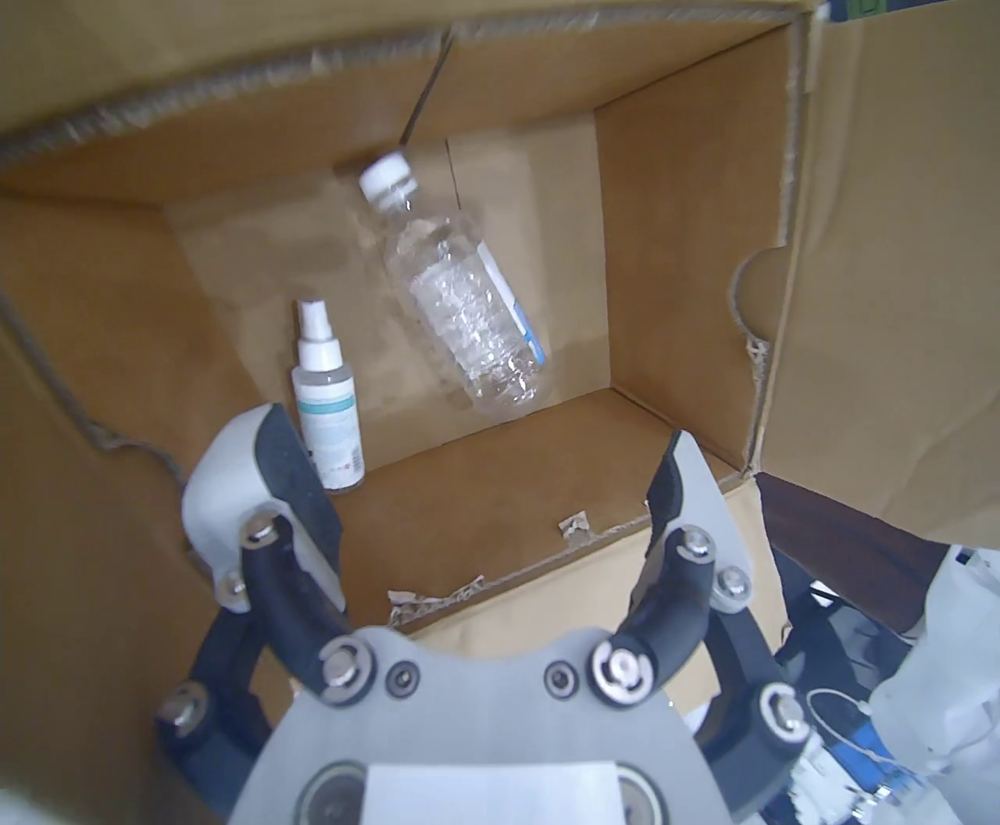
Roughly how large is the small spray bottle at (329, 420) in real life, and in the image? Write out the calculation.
Actual size ≈ 14.1 cm
Opposite edges: (309, 301), (342, 491)
Size in pixels = sqrt((342 - 309)^2 + (491 - 301)^2) = 193 px
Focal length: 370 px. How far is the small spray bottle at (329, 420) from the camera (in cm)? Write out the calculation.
Depth = focal length * actual size / size in pixels = 370 * 14.1 / 193 = 27.0 cm
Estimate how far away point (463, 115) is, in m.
0.190
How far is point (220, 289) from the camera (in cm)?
23.0
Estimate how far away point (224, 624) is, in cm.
7.9
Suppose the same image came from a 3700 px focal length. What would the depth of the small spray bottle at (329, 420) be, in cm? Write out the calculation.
Depth = focal length * actual size / size in pixels = 3700 * 14.1 / 193 = 270.3 cm
